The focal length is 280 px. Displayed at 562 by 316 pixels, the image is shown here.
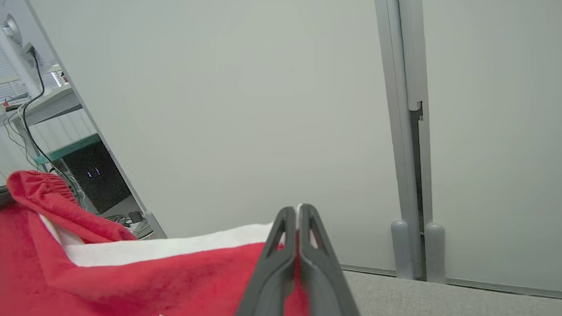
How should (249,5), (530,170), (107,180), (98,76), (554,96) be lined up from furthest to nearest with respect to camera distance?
(107,180) > (98,76) > (249,5) > (530,170) > (554,96)

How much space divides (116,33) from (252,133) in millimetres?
469

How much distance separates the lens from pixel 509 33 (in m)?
0.39

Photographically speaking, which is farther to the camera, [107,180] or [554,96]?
[107,180]

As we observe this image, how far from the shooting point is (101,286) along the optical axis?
0.15 meters

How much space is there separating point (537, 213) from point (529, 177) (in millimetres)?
76

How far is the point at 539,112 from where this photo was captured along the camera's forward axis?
1.339 ft

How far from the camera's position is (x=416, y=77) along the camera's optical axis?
0.48 meters

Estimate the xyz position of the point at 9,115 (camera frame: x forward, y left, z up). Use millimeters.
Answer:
(1275, 1250, 195)

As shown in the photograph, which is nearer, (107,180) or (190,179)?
(190,179)

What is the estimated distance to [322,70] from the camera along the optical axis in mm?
555

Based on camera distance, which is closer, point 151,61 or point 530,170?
point 530,170

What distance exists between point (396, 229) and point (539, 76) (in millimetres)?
389

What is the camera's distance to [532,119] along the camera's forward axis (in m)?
0.42

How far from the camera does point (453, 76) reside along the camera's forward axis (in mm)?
450

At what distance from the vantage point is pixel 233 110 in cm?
70.4

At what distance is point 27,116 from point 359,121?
1.42m

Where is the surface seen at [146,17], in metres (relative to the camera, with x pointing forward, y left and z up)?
(0.694, 0.331, 0.348)

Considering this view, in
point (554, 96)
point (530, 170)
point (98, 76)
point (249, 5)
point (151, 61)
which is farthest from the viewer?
point (98, 76)

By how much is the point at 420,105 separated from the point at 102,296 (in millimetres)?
525

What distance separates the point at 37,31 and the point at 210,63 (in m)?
0.81

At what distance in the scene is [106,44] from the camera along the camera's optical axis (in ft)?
2.62

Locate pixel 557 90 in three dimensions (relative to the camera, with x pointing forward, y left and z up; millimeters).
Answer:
(386, -415, 102)
